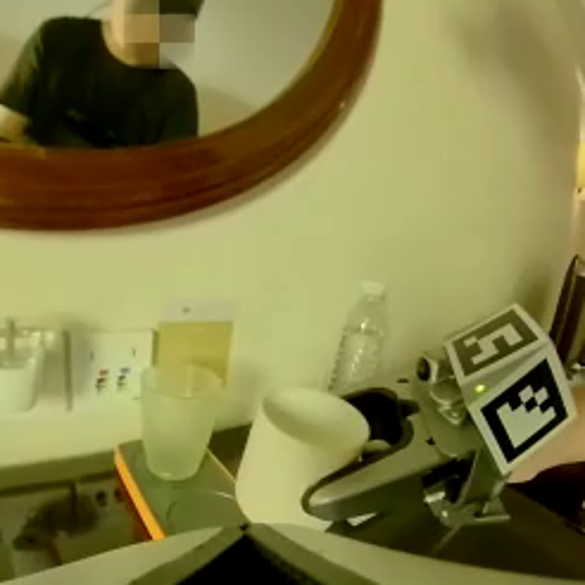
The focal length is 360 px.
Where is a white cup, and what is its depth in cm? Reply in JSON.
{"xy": [334, 431], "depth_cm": 26.3}
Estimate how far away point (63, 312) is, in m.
0.333
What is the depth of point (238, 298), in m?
0.447
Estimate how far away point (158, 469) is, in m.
0.339
